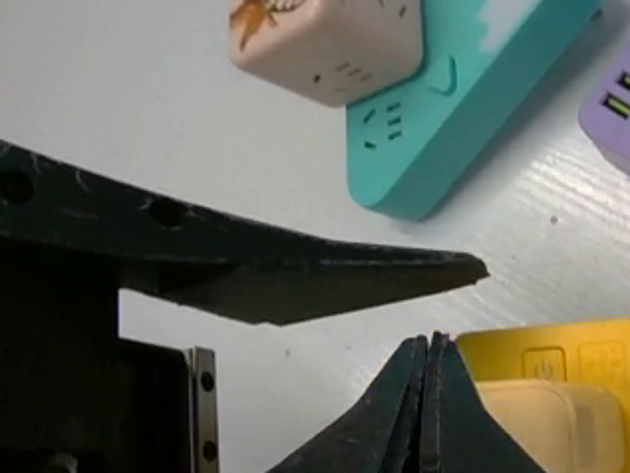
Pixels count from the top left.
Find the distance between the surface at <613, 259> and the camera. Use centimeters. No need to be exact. 29 cm
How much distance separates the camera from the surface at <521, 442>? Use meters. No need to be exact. 0.17 m
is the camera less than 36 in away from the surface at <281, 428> Yes
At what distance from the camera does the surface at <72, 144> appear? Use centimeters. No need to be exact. 51 cm
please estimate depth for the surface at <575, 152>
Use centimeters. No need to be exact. 31 cm
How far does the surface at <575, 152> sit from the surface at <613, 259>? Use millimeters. 49 mm
